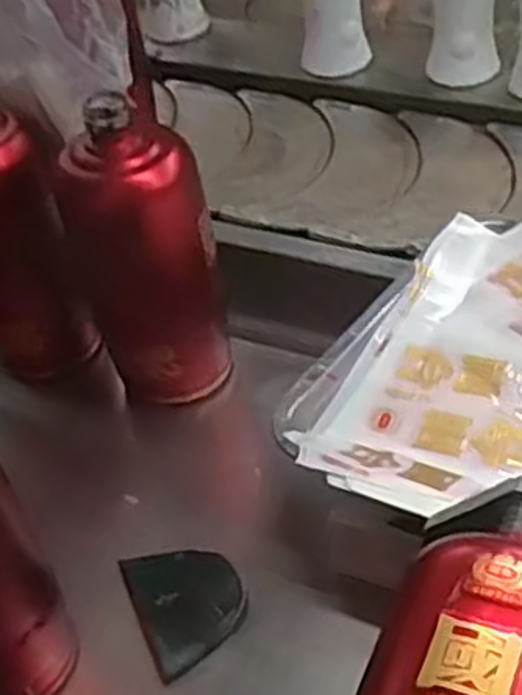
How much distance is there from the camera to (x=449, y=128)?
31.02 inches

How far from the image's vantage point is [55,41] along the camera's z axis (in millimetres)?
544

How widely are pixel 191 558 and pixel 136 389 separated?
0.146 metres

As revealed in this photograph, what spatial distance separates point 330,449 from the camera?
1.561 ft

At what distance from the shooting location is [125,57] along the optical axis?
0.560 metres

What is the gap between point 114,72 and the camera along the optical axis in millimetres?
553

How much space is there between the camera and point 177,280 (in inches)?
22.78

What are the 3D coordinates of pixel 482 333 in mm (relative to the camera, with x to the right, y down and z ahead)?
(133, -7, 560)

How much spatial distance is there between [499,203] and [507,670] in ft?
1.594

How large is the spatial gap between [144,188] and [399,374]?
17.6 cm

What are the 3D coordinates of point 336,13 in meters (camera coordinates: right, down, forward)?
(0.066, -0.269, 0.830)

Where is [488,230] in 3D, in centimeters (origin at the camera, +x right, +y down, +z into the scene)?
(15.0, -7.4, 62.2)

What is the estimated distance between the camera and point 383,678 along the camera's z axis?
0.318 meters

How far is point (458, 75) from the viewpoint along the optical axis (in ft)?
2.710

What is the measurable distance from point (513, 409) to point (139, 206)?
9.38 inches

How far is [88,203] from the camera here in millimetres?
550
